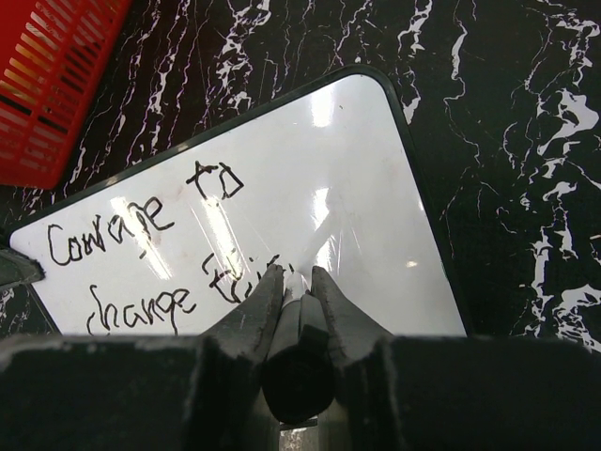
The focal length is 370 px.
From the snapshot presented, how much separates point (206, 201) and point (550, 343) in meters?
0.21

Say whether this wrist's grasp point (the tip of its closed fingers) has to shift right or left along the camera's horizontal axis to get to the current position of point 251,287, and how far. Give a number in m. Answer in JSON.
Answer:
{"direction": "left", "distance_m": 0.032}

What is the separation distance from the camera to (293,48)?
0.40 m

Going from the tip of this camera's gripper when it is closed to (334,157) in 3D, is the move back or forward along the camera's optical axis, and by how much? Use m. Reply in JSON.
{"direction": "forward", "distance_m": 0.051}

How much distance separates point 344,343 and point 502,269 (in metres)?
0.23

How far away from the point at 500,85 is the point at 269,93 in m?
0.23

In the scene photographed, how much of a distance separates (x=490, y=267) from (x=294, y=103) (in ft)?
0.61

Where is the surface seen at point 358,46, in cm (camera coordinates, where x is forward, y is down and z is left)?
(37.1, -18.6, -5.5)

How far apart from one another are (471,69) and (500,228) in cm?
14.6

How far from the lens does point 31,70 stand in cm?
43.1

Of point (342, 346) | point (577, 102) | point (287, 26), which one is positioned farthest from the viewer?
point (287, 26)

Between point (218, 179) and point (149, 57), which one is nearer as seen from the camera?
point (218, 179)

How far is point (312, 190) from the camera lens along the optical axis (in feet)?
0.68

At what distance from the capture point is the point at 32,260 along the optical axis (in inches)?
10.64

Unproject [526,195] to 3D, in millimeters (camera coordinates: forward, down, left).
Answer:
(272, -25, -166)

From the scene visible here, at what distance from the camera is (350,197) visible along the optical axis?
20.4 cm

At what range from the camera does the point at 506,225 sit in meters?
0.27

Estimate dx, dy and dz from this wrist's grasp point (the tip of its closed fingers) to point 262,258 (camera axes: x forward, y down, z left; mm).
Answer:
(78, -1, 24)

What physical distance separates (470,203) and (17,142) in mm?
494

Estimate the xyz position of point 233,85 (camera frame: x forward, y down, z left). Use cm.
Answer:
(42.2, -16.5, 8.2)

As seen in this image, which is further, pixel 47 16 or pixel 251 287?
pixel 47 16

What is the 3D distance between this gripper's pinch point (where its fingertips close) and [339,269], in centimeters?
7.2

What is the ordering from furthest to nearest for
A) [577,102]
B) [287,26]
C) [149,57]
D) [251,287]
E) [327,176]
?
[149,57] > [287,26] > [577,102] > [251,287] > [327,176]

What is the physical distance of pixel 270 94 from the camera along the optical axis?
0.40 m

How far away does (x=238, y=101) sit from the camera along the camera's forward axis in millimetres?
412

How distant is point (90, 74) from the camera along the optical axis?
503mm
